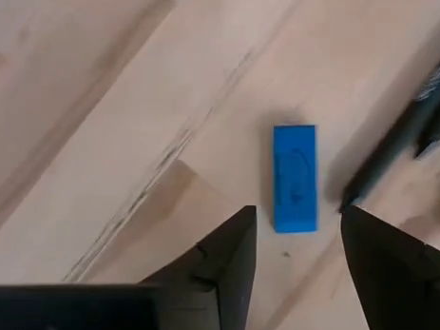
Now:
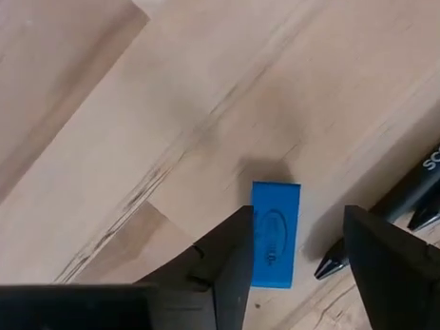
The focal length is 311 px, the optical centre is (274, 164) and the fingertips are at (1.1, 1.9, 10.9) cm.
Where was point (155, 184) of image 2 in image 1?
[185, 141]
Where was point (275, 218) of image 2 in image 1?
[296, 157]
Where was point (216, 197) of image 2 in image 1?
[241, 147]
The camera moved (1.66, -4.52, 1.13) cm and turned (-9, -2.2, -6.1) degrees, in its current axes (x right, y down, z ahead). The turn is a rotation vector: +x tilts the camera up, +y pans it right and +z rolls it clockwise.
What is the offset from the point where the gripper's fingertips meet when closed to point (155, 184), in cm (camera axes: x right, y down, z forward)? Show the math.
Match in image 1: (185, 141)
Lens distortion: small
With the camera's turn undone = (185, 141) rotated by (9, 2.2, 6.1) degrees = (201, 82)
Parallax in y = 82 - 184 = -102 px
Pixels from centre = 82 - 164 = -82 px
Depth = (focal length * move down - pixels from centre * move ahead) / parallax = (311 * (-4.52) - (-82) * 1.13) / (-102) = (-1405.72 - (-92.66)) / (-102) = -1313.06 / (-102) = 12.9 cm
Right of the camera = (x - centre x) * depth / focal length = (155 - 274) * 12.9 / 311 = -4.9 cm
Down from the camera = (y - centre y) * depth / focal length = (184 - 164) * 12.9 / 311 = 0.8 cm
From the fingertips = (right, down, depth) - fingertips = (-4.9, 0.8, 12.9) - (1.1, 1.9, 10.9) = (-6.0, -1.1, 2.0) cm
Between the fingers? no
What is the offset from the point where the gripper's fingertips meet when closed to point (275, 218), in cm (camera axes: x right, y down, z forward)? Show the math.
Match in image 1: (296, 157)
Lens distortion: small
With the camera's turn undone = (296, 157) rotated by (9, 2.2, 6.1) degrees = (312, 111)
Parallax in y = 111 - 218 = -107 px
Pixels from centre = 111 - 164 = -53 px
Depth = (focal length * move down - pixels from centre * move ahead) / parallax = (311 * (-4.52) - (-53) * 1.13) / (-107) = (-1405.72 - (-59.89)) / (-107) = -1345.83 / (-107) = 12.6 cm
Right of the camera = (x - centre x) * depth / focal length = (275 - 274) * 12.6 / 311 = 0.0 cm
Down from the camera = (y - centre y) * depth / focal length = (218 - 164) * 12.6 / 311 = 2.2 cm
From the fingertips = (right, down, depth) - fingertips = (0.0, 2.2, 12.6) - (1.1, 1.9, 10.9) = (-1.1, 0.3, 1.7) cm
Between the fingers? maybe
